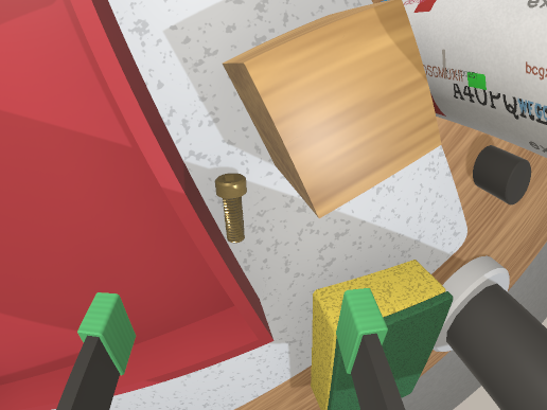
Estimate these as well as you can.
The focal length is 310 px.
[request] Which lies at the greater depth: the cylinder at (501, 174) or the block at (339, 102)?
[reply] The cylinder.
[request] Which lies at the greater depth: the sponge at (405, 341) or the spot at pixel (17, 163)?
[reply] The sponge at (405, 341).
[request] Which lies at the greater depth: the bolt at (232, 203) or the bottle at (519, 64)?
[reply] The bolt.
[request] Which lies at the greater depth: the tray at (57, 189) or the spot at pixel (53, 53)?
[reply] The tray at (57, 189).
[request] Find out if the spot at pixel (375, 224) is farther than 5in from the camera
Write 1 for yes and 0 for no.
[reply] 1
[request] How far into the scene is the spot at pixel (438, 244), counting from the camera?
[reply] 18.4cm.
